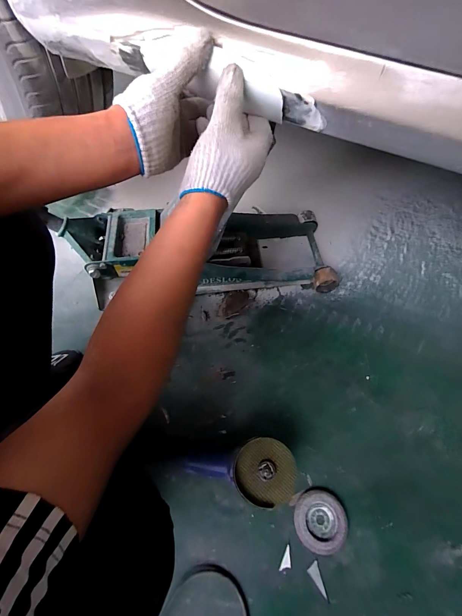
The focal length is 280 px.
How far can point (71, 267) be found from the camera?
82.8 cm

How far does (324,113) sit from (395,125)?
0.073 m

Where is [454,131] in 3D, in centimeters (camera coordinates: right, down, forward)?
(21.3, -16.8, 27.0)

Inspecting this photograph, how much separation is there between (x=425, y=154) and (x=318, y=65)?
147 mm

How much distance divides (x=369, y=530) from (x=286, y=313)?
46.4 cm

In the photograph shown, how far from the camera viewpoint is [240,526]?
0.524m

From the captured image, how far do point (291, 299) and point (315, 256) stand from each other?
140mm

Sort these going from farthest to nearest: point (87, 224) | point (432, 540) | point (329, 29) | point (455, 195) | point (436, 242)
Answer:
point (455, 195) > point (436, 242) > point (87, 224) > point (432, 540) > point (329, 29)

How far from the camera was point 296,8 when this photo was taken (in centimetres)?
25.8

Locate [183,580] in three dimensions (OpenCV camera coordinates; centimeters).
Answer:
(-7.8, 45.1, 47.0)

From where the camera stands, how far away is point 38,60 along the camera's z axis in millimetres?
454

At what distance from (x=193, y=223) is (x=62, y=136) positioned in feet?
0.504

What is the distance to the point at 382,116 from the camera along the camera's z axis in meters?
0.286

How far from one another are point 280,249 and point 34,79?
63.7 centimetres

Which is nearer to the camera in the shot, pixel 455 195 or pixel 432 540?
pixel 432 540

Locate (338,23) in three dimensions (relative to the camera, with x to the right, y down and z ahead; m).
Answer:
(0.097, -0.256, 0.255)

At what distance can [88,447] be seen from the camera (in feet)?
0.767

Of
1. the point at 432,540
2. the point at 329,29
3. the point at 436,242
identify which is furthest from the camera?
the point at 436,242

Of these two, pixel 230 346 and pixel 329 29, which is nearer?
pixel 329 29

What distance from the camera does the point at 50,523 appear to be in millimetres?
193

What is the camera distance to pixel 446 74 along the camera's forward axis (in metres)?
0.252

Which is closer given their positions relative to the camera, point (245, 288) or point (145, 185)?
point (245, 288)

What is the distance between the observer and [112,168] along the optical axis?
0.317 meters
